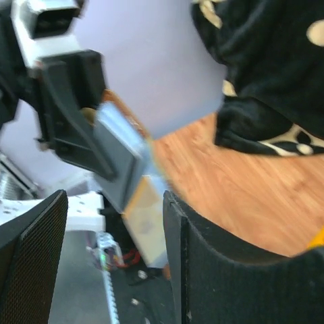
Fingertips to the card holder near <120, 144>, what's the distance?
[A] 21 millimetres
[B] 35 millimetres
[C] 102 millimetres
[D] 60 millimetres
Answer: C
